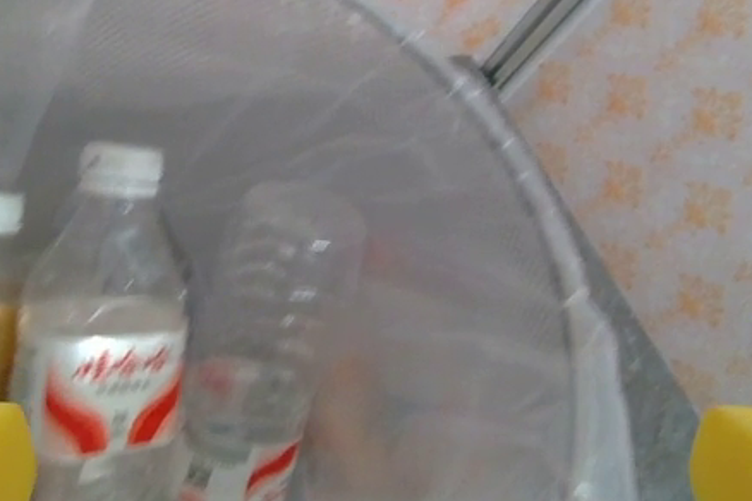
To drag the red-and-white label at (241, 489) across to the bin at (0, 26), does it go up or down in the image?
up
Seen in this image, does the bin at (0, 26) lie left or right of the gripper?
left
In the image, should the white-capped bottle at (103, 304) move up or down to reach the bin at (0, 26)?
up
